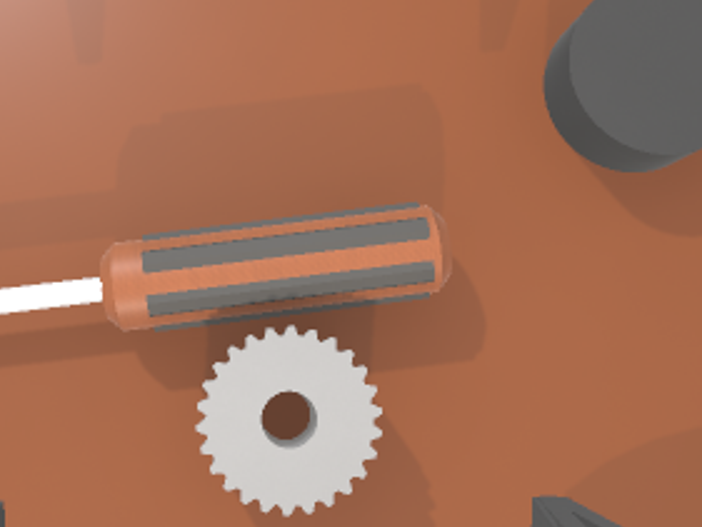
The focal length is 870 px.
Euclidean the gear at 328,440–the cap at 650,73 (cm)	11
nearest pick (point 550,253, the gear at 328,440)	gear at 328,440
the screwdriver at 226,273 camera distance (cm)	19
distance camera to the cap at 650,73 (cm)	21
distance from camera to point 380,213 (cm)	20
